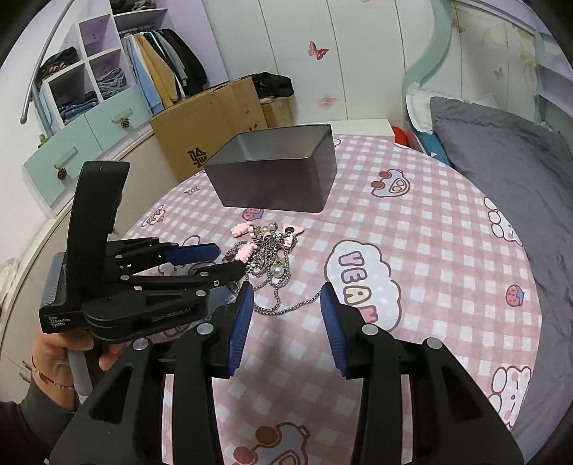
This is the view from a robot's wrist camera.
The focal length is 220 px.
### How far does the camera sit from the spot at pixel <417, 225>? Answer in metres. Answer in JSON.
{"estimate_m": 0.192}

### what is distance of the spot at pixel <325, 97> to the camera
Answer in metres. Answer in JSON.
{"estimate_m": 1.192}

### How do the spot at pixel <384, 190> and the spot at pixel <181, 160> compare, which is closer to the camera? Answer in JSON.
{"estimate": "spot at pixel <384, 190>"}

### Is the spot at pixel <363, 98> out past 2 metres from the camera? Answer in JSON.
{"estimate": false}

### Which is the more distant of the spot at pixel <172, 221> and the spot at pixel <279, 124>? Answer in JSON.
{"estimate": "spot at pixel <279, 124>"}

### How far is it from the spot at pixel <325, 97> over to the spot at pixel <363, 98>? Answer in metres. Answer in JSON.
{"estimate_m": 0.240}

